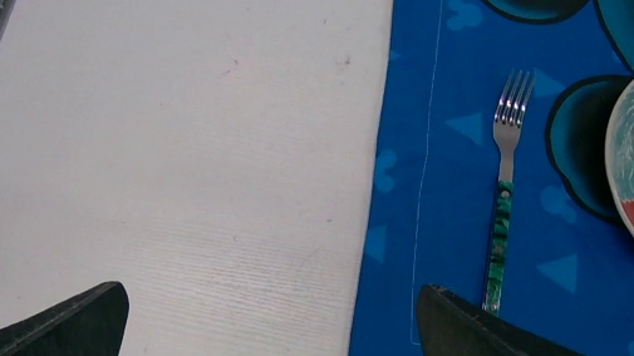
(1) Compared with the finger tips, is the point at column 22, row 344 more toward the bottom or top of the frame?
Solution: The point at column 22, row 344 is nearer the bottom of the frame than the finger tips.
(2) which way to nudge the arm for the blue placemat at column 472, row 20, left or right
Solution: Right, no doubt.
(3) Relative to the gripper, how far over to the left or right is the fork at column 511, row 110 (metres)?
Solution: Looks like 0.195 metres right.
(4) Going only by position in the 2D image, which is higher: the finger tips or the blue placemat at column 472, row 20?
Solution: The blue placemat at column 472, row 20 is higher in the 2D image.
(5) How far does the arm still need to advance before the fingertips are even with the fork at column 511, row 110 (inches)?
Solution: Approximately 10.7 inches.
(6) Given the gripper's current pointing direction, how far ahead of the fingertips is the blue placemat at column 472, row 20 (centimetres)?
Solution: Around 35.3 centimetres forward.
